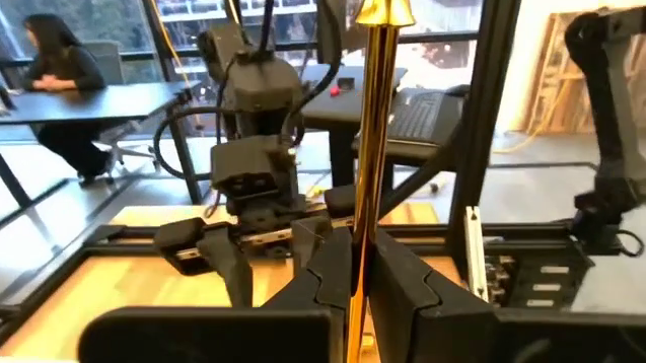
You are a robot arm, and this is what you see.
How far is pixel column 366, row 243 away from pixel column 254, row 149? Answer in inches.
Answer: 7.2 inches
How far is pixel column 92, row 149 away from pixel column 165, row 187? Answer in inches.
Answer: 28.1 inches
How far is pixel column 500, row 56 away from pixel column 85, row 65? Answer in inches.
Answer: 111.1 inches
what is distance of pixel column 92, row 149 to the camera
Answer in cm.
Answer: 272.4 centimetres
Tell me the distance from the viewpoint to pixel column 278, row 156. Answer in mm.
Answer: 256 millimetres
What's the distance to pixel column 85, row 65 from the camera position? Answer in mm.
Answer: 2361 millimetres
